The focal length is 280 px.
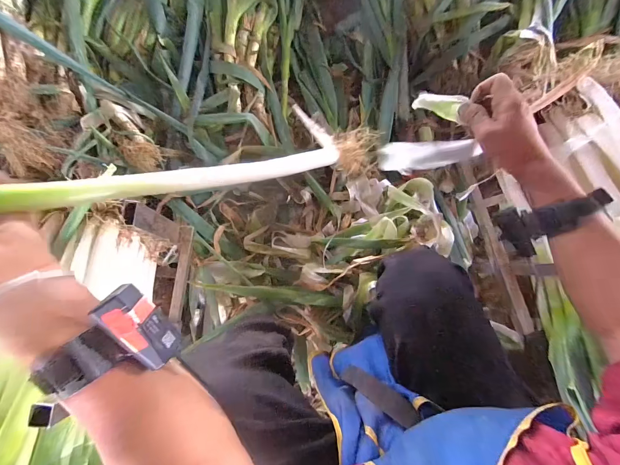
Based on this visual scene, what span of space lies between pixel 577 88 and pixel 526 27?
0.447m

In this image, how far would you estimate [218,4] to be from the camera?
0.779m

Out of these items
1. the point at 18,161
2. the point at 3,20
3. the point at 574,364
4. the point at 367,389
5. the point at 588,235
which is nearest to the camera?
the point at 588,235

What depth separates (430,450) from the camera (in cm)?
26.2

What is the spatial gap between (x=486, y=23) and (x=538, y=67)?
0.197m

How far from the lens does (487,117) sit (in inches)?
14.58

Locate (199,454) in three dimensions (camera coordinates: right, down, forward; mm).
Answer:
(-89, 179, 225)

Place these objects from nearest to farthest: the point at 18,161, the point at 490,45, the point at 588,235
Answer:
the point at 588,235 → the point at 18,161 → the point at 490,45

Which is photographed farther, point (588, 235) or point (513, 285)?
point (513, 285)

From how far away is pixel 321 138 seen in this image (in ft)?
1.147

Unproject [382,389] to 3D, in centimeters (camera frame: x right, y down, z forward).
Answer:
(10.2, 22.4, 39.8)

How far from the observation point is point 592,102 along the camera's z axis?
458 mm

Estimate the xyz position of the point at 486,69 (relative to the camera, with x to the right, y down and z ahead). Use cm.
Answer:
(50.4, -46.7, 80.1)

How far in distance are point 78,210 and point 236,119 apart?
419 mm

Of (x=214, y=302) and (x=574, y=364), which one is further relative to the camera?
(x=214, y=302)

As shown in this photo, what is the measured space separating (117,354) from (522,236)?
19.01 inches

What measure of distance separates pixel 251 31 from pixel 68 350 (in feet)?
2.817

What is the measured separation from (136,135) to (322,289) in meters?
0.566

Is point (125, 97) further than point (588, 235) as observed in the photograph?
Yes

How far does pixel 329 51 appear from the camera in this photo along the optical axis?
0.836 meters

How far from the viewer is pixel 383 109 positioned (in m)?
0.841

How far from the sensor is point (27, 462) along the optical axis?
34.7 cm

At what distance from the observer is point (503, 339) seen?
757 mm
